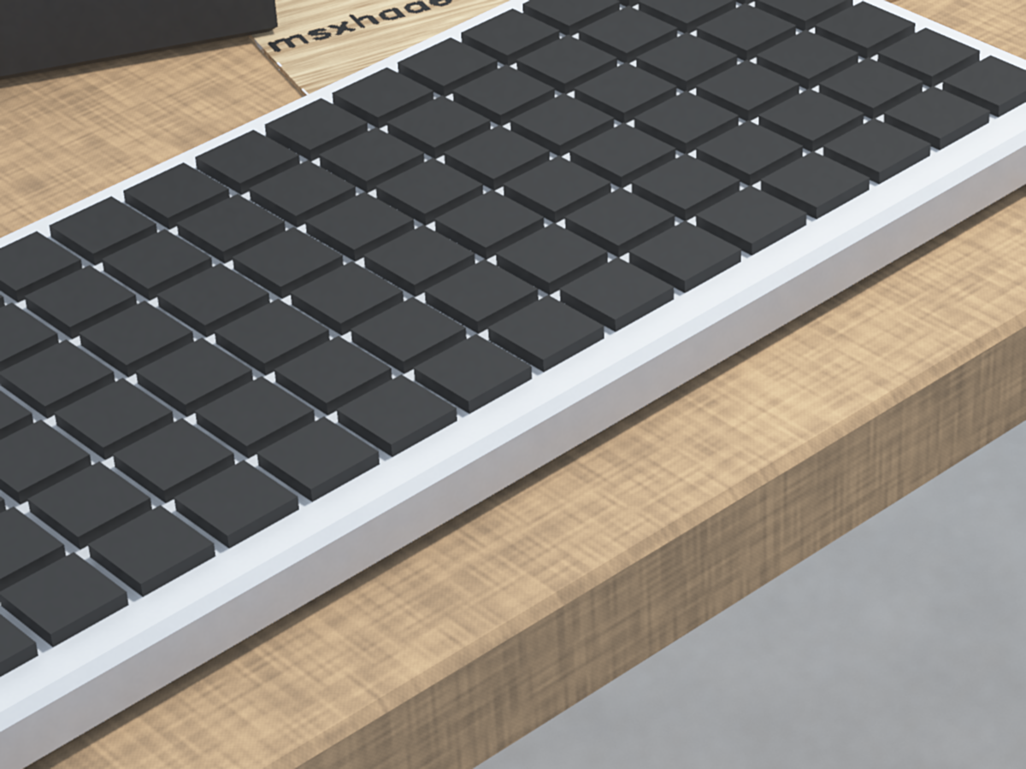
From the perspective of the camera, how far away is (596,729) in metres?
1.490

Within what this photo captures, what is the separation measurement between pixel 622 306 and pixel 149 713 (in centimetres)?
12.8

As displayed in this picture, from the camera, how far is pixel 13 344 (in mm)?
572

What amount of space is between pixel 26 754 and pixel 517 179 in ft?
0.592

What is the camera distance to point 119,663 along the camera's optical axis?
49.9 centimetres

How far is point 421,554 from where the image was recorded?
1.776 ft

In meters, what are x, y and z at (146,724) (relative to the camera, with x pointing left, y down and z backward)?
(0.063, 0.059, -0.506)

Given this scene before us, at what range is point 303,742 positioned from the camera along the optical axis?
500 millimetres

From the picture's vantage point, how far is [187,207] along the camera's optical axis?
61.2 centimetres

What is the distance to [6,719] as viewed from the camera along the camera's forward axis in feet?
1.599

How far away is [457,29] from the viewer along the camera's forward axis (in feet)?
2.218

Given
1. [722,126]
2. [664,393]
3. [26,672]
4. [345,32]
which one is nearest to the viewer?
[26,672]

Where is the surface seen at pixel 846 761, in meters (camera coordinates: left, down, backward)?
(-0.167, 0.189, -1.460)

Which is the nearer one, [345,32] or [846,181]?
[846,181]

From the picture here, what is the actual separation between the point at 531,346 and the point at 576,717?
0.953 metres

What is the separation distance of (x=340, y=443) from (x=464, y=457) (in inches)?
0.91

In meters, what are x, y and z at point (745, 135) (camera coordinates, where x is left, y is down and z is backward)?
(-0.050, -0.053, -0.624)

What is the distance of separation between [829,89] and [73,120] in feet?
0.581

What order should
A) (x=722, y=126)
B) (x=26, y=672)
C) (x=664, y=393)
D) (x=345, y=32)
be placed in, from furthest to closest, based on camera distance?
(x=345, y=32) → (x=722, y=126) → (x=664, y=393) → (x=26, y=672)

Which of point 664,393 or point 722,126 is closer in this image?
point 664,393

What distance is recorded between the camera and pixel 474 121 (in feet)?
2.082

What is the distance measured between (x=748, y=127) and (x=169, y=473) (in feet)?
0.532

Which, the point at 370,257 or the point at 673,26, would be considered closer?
the point at 370,257
